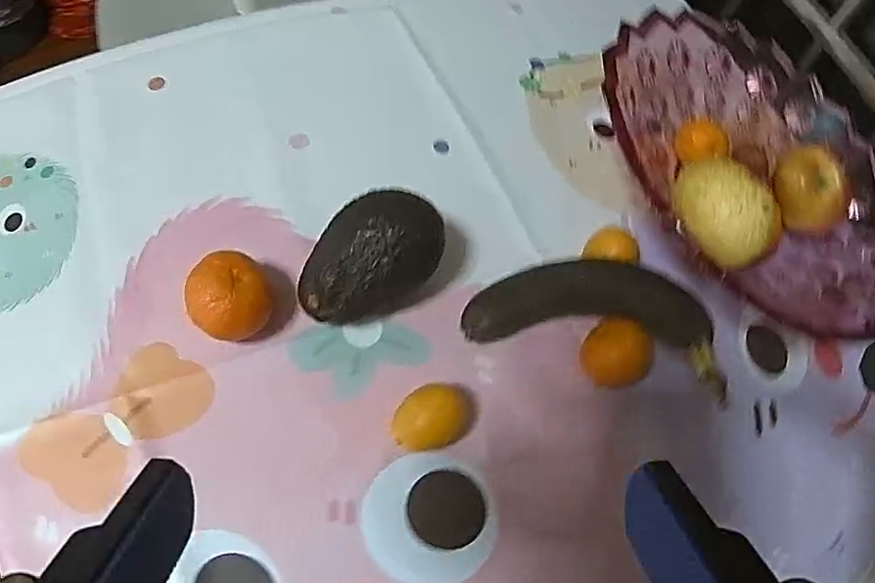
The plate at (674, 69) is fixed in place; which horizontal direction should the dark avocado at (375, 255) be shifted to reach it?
right

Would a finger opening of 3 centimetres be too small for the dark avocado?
yes

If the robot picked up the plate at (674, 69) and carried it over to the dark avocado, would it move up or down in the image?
down

